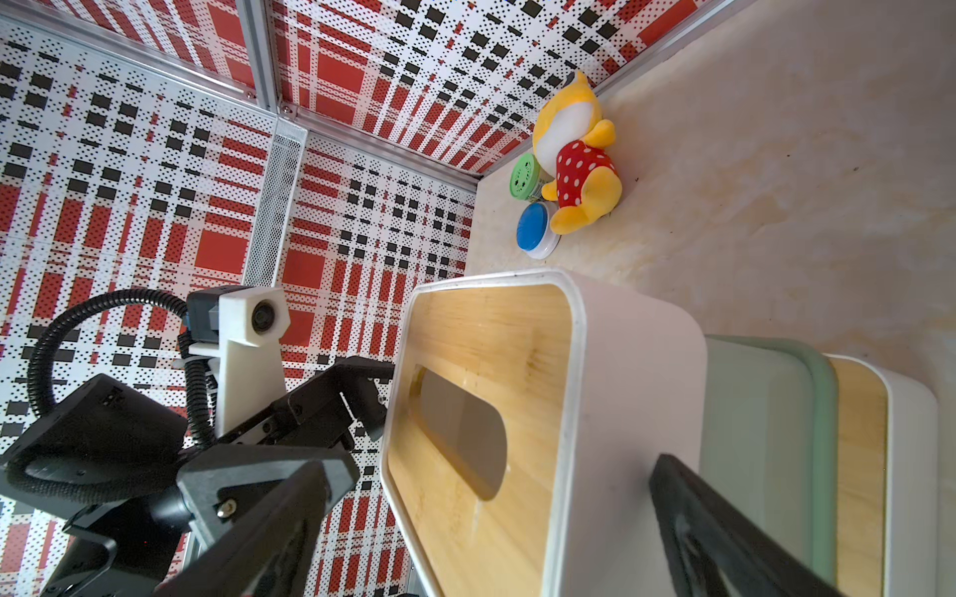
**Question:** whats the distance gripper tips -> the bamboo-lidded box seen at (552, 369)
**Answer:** ~3.6 cm.

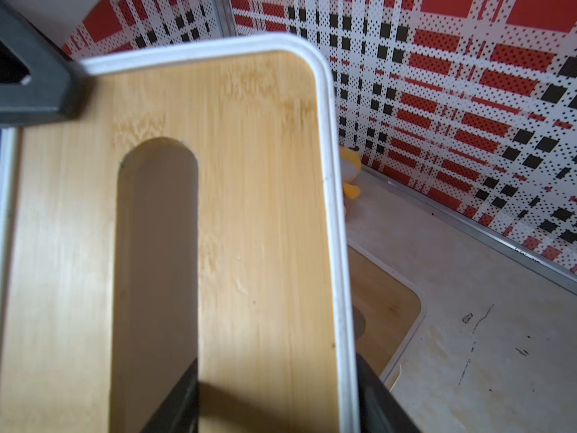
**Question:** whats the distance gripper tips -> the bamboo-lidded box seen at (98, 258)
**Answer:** ~7.3 cm.

